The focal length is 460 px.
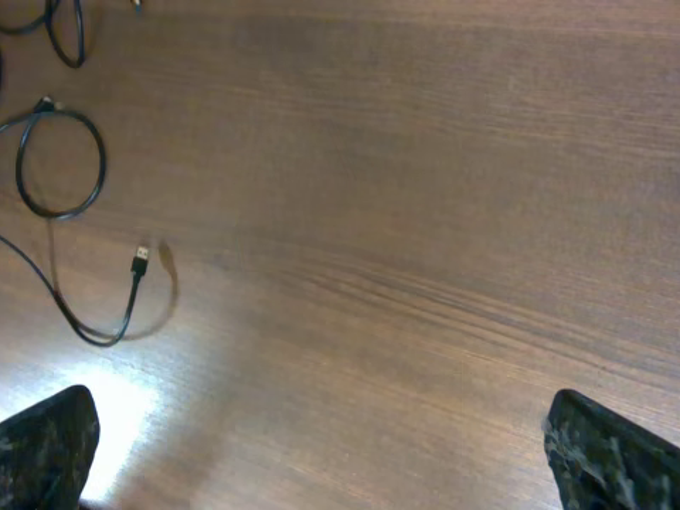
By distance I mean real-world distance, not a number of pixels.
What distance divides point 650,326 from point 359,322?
237 millimetres

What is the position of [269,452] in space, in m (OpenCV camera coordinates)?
(-0.070, 0.195, 0.452)

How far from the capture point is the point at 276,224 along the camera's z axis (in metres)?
0.47

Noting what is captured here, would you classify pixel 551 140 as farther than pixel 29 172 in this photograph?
No

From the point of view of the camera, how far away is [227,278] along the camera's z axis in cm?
48.0

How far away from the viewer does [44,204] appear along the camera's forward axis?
1.845 ft

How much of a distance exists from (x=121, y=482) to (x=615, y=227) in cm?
55.6

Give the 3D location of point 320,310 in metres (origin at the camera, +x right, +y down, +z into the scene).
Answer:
(-0.019, 0.054, 0.448)

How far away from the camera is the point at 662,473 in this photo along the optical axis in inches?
2.63

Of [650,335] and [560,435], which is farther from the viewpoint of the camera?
[650,335]

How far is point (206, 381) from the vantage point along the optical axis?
0.48m

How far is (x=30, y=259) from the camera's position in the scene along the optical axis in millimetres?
562

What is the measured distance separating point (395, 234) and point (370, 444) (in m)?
0.20

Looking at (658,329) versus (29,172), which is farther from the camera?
(29,172)

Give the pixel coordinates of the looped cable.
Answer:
(99, 156)

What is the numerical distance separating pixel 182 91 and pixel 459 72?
0.30 meters

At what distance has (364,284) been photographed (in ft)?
1.44

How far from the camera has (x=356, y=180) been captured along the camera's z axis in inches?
17.65
